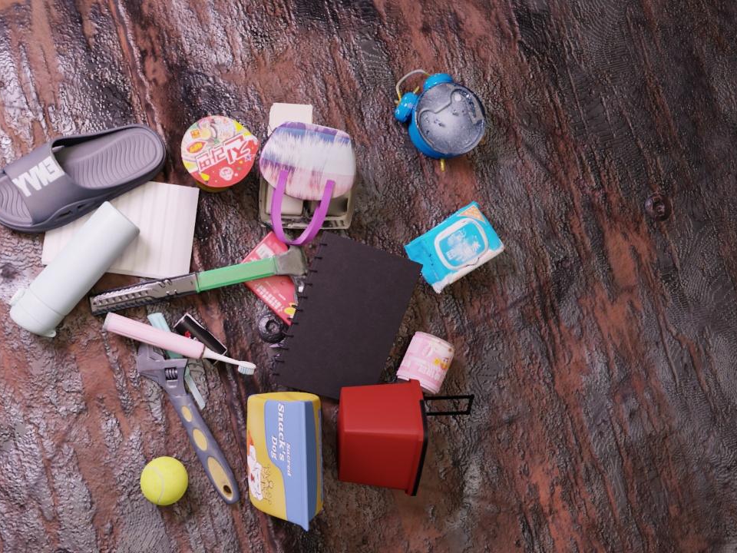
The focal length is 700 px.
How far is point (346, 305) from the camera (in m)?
1.018
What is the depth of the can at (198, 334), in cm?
102.8
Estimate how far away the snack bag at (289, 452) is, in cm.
94.7
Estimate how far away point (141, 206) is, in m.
1.032
